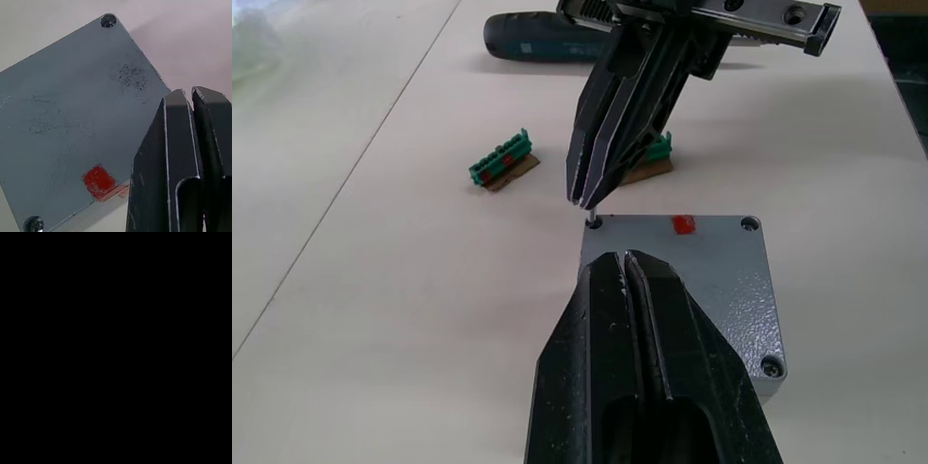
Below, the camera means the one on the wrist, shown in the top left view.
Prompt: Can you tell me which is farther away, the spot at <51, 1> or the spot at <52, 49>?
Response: spot at <51, 1>

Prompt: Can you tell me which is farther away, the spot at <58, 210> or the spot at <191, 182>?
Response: spot at <58, 210>

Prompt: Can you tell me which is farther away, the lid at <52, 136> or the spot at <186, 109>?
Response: lid at <52, 136>

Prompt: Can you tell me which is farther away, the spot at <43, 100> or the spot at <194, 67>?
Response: spot at <194, 67>

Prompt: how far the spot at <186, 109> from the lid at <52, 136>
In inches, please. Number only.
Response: 2.5

